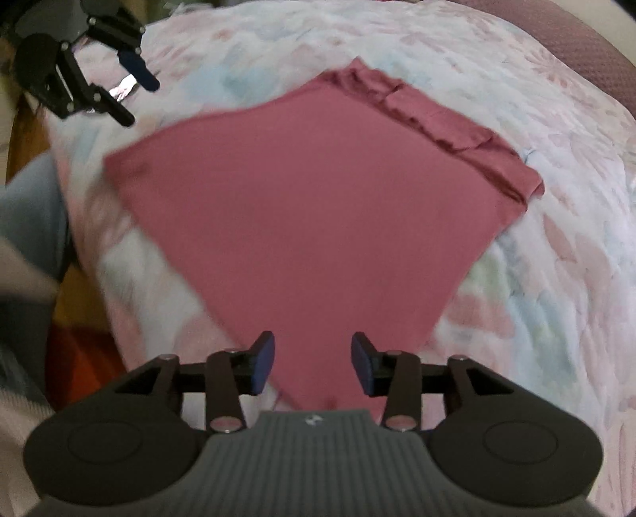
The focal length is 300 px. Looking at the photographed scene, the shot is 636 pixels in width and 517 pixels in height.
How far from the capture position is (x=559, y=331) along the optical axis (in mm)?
266

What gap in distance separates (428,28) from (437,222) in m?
1.20

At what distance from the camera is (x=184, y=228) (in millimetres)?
250

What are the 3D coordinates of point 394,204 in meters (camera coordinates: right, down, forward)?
(0.083, -0.067, 0.299)

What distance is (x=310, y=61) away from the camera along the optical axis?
47.9 cm

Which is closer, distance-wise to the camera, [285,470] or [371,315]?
[285,470]

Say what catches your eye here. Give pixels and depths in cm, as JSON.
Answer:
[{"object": "pink garment", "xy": [311, 207], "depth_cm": 28.1}]

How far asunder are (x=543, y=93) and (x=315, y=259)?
122.0 cm

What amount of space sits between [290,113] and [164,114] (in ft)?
0.57

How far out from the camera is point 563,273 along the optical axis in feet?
1.02

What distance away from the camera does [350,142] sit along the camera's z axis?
345mm

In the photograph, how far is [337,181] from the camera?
0.30 metres

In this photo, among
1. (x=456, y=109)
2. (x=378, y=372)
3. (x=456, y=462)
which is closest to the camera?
(x=456, y=462)

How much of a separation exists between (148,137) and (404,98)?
0.42 metres

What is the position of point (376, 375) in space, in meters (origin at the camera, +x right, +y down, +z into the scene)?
(0.020, 0.035, 0.092)

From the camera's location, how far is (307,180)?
0.984ft

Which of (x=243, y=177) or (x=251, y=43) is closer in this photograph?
(x=243, y=177)

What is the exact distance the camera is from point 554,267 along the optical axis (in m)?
0.31
